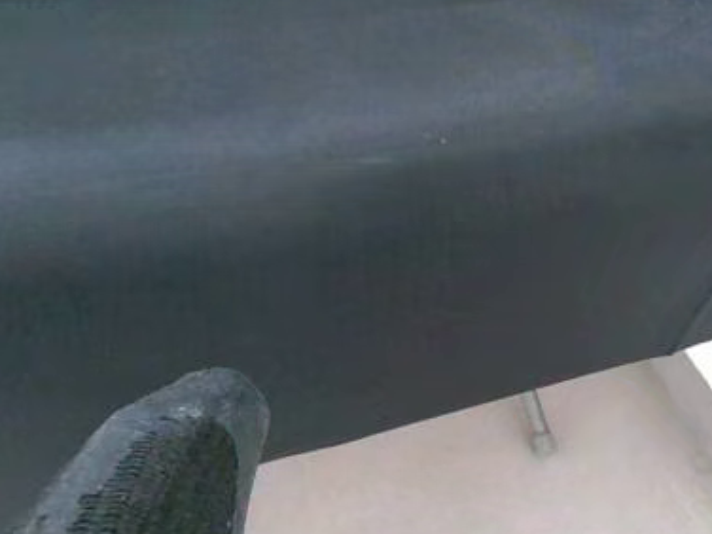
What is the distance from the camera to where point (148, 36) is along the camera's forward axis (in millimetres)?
198

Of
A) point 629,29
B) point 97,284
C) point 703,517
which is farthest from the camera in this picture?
point 703,517

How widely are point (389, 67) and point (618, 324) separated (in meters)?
0.126

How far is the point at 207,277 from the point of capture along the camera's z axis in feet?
0.624

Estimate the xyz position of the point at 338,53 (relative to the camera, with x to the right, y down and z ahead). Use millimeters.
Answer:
(-4, -54, 203)

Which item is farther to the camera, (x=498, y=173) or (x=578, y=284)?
(x=578, y=284)

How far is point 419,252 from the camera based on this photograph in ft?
0.677

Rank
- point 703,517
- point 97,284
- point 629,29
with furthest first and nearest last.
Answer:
point 703,517 > point 629,29 > point 97,284

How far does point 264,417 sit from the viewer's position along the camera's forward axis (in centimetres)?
10.3

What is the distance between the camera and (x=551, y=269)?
9.02 inches

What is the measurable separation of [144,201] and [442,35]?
91 millimetres

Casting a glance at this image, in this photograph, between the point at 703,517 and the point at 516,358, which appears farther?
the point at 703,517

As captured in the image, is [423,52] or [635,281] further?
[635,281]

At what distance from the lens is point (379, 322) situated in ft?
0.724

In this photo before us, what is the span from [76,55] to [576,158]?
12.5cm

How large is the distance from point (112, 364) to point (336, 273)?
0.194 feet

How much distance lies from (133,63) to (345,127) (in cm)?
5.1

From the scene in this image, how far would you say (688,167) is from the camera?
21.9 centimetres

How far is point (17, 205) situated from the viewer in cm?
17.2

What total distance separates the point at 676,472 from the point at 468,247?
869 millimetres

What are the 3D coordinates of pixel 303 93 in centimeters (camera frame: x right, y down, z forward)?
(-1.2, -4.2, 19.4)

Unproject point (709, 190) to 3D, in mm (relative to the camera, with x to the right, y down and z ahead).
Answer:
(108, -24, 228)

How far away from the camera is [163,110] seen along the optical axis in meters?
0.186
